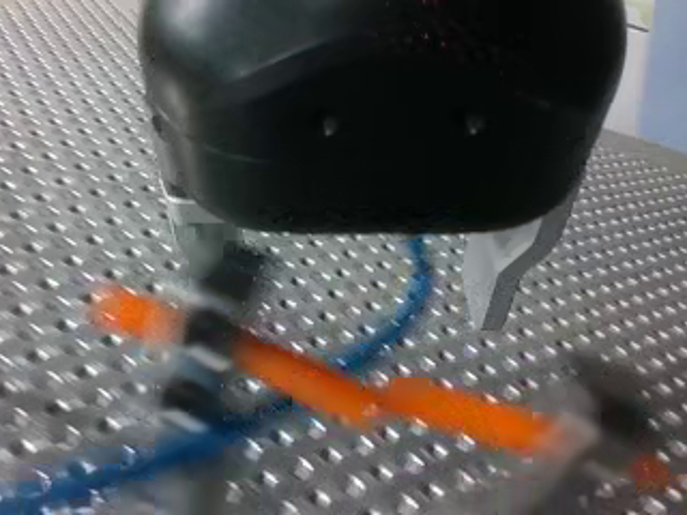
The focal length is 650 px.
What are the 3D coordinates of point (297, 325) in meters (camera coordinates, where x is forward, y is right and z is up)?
(0.307, -0.022, -0.032)

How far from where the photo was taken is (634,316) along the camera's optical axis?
0.391m

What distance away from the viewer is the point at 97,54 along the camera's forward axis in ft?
1.668

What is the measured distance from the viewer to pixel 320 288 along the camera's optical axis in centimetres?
33.1

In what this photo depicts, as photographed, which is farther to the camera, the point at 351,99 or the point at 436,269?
the point at 436,269

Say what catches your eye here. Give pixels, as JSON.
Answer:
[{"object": "blurred orange strip", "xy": [318, 380]}, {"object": "blue cable", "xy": [404, 312]}]

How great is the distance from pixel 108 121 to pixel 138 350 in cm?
21.4

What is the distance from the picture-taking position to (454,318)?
0.341 m

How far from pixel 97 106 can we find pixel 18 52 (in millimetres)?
97

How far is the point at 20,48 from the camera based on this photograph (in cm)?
47.9

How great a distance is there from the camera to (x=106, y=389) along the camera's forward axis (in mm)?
243

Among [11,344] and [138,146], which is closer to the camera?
[11,344]

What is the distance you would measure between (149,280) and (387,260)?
0.135 metres

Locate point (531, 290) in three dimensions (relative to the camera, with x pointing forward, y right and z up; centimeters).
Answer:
(38.4, 10.8, -1.9)

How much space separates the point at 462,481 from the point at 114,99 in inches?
13.53

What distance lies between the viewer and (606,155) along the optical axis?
61.6 centimetres

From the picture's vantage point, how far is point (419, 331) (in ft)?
1.064

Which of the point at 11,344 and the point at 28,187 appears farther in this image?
the point at 28,187
